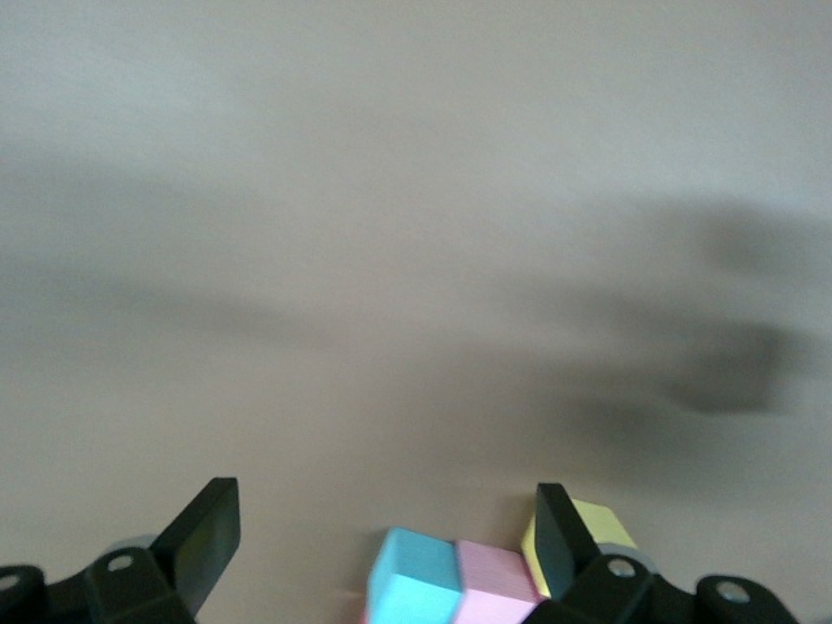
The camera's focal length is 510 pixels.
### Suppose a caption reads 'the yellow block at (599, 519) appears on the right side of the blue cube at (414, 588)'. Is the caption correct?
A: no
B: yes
B

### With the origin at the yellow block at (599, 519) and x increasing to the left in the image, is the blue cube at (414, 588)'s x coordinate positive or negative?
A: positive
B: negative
A

